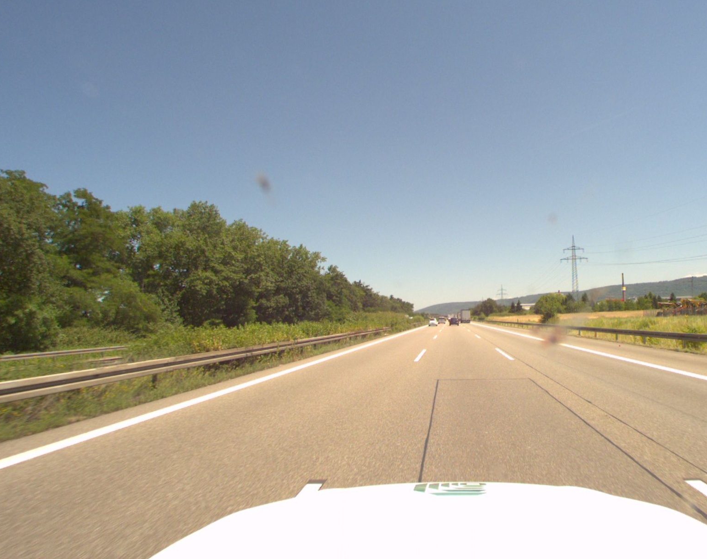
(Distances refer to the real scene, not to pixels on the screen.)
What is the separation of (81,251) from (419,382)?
4842 centimetres

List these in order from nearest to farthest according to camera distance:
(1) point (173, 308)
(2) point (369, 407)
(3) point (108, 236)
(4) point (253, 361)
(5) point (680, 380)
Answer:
(2) point (369, 407) < (5) point (680, 380) < (4) point (253, 361) < (3) point (108, 236) < (1) point (173, 308)

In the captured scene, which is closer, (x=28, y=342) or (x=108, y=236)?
(x=28, y=342)

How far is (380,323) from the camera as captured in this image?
40598 millimetres

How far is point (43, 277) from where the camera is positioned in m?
38.4

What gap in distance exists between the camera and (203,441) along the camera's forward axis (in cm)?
605

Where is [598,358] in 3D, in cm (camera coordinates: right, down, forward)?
(867, 272, 1426)

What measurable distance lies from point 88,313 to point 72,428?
52.6 metres

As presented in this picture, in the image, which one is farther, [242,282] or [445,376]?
[242,282]

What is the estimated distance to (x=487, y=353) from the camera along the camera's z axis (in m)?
17.7

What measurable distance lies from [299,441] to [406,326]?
5173cm

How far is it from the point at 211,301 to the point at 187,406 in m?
57.0

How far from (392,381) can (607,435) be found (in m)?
6.16

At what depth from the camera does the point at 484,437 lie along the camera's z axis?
527cm

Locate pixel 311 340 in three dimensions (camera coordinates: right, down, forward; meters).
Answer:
(-1.72, 2.80, 21.06)

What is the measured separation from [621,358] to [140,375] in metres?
13.9

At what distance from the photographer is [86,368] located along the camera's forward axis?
33.3 feet

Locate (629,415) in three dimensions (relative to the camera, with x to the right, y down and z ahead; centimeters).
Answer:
(411, 200, 587)

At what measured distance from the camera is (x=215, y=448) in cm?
564

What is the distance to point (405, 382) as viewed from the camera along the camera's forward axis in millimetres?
10372

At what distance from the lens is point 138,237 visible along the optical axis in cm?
7420

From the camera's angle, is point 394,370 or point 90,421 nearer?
point 90,421

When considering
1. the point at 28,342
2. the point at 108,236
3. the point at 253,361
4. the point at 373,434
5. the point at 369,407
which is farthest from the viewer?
the point at 108,236
